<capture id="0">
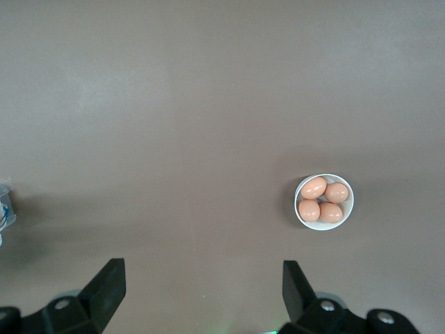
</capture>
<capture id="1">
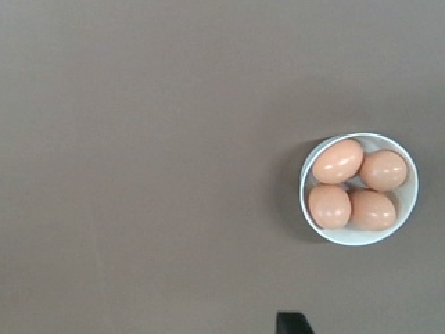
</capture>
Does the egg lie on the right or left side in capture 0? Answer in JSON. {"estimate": "right"}
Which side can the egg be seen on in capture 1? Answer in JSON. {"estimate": "right"}
